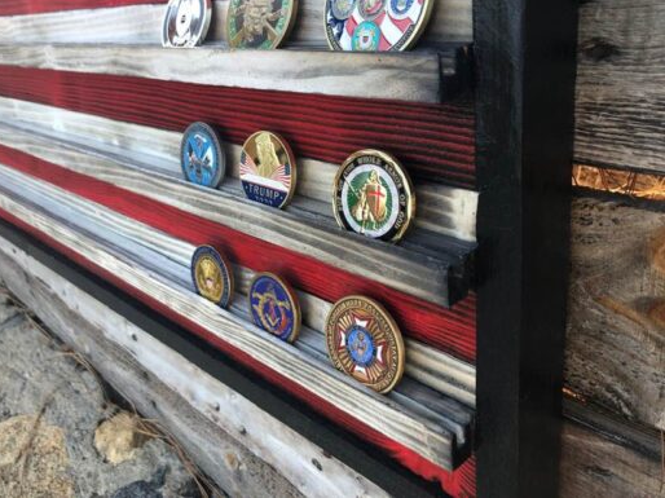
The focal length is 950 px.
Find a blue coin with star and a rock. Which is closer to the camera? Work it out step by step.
Blue coin with star: pixel (202, 155), depth: about 58.2 cm
Rock: pixel (118, 437), depth: about 81.5 cm
Depths: 58.2 < 81.5
Closer: blue coin with star
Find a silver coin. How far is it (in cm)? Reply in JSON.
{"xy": [186, 16], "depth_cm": 56.1}
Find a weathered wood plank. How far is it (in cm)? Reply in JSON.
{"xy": [166, 150], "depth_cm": 63.1}
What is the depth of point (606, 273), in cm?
44.2
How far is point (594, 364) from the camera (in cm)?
45.8
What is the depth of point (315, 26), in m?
0.49
